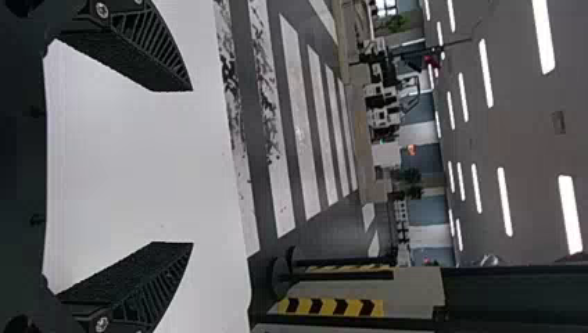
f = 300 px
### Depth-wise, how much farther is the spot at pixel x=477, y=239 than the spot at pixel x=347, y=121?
2.09 m.

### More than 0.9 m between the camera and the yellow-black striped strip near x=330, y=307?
Yes.

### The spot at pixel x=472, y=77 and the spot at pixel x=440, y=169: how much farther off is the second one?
7.23 m.

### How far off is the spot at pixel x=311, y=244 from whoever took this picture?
3.25 m.

